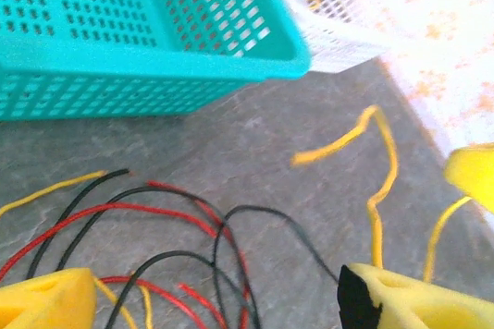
Should the arm shift up or down, in the image from its camera, to be aimed at the teal basket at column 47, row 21?
[1] down
[2] up
Answer:
[2] up
Should the end effector go left or right so it's aligned with the teal basket?
[1] right
[2] left
Answer:
[2] left
